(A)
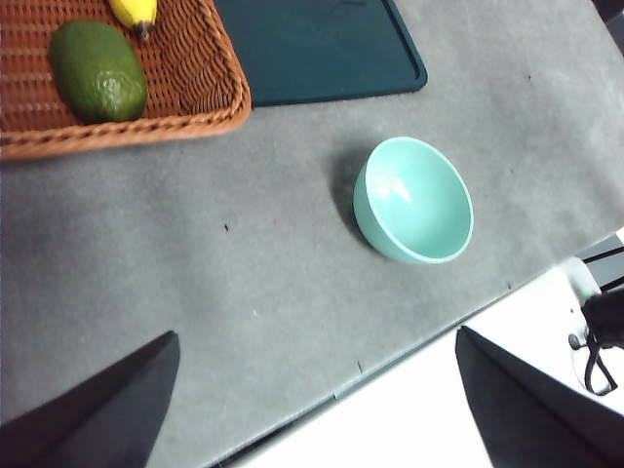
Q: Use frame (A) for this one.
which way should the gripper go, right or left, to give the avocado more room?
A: right
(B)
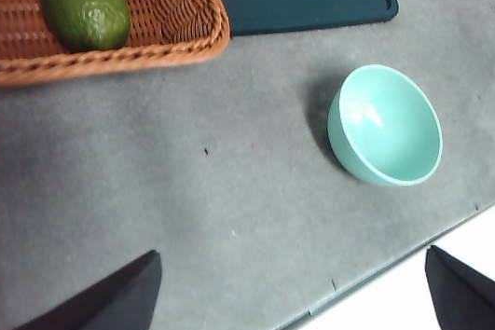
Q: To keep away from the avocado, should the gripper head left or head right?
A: right
